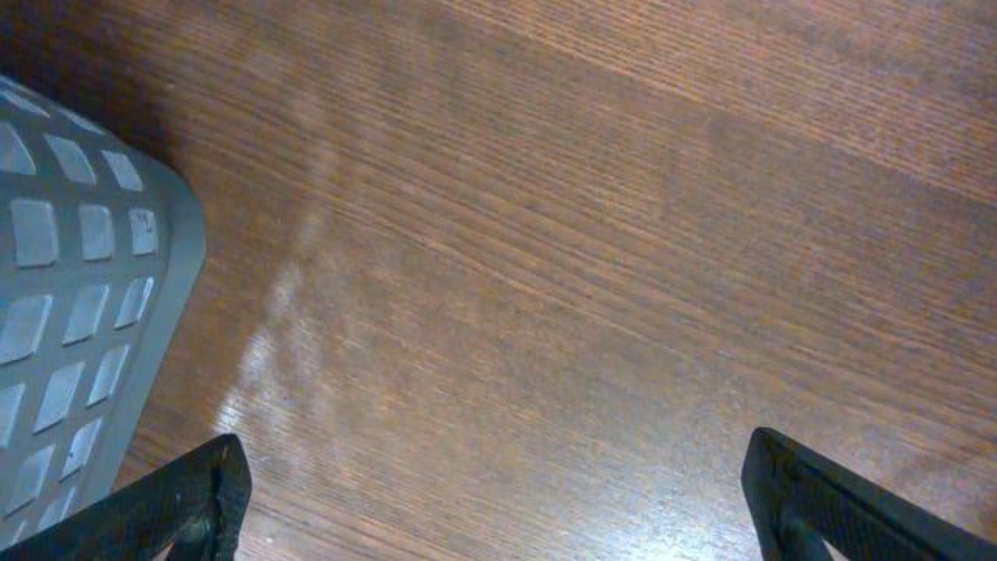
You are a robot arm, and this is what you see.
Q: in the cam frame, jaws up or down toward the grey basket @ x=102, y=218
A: up
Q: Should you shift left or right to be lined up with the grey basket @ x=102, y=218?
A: left
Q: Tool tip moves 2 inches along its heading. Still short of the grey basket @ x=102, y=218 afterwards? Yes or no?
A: yes
